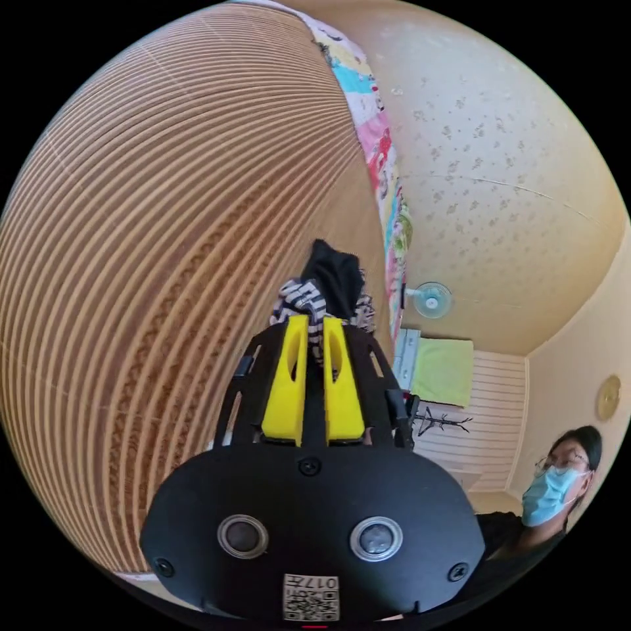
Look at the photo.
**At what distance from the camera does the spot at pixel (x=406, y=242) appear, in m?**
About 1.165 metres.

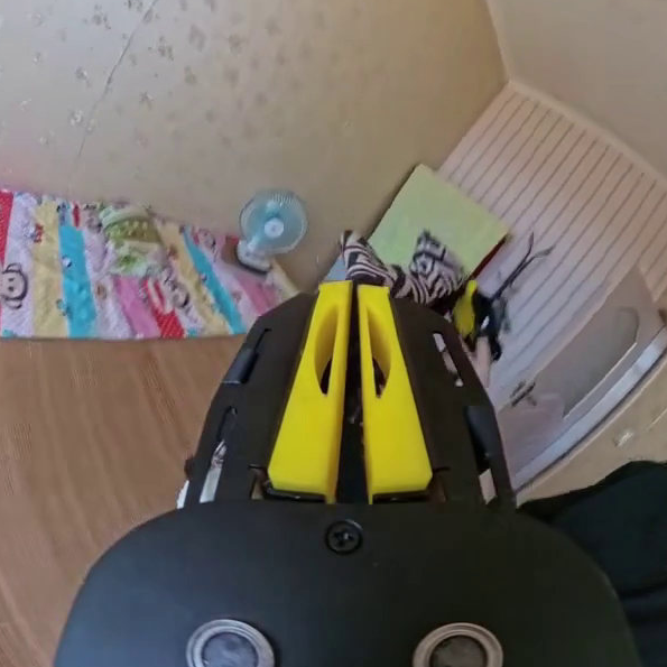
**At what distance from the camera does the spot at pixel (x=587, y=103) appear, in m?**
About 1.791 metres.

